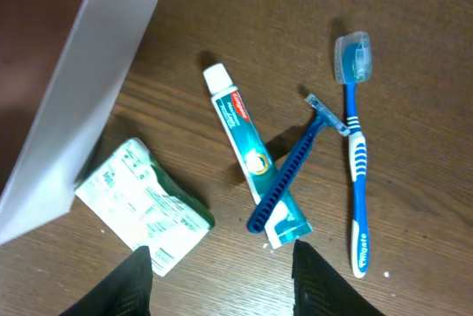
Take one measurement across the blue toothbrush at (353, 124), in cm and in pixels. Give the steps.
Physical size ≈ 18.6 cm
Opposite edges: (353, 33), (353, 272)
Size in pixels = 272 − 33 = 239 px
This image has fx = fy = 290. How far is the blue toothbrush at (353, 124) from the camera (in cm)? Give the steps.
Distance = focal length × physical size ÷ size in pixels = 290 × 18.6 ÷ 239 = 22.6 cm
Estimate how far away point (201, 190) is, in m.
0.225
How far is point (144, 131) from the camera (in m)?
0.222
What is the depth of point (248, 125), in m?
0.206
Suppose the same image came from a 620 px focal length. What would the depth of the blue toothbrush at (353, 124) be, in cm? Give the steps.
Distance = focal length × physical size ÷ size in pixels = 620 × 18.6 ÷ 239 = 48.3 cm
